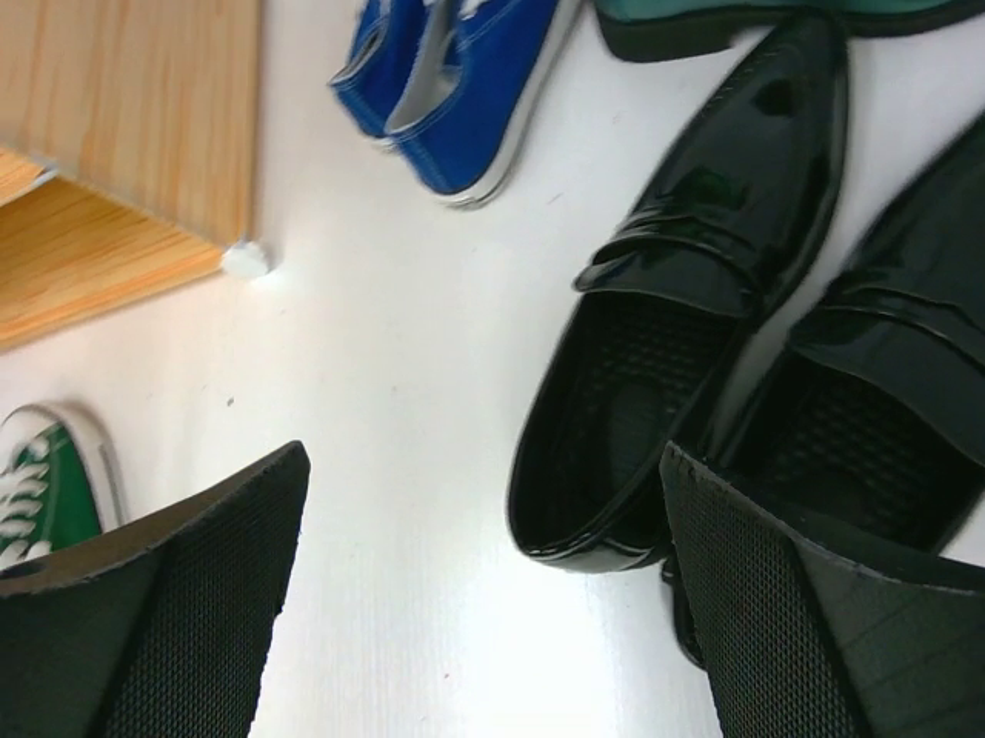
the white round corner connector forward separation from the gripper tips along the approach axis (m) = 0.29
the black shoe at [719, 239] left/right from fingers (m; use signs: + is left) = -0.10
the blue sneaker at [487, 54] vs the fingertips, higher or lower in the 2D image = higher
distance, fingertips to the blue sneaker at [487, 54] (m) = 0.31
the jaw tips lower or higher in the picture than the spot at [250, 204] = lower
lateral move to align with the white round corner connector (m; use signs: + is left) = +0.19
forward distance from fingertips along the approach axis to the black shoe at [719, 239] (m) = 0.12
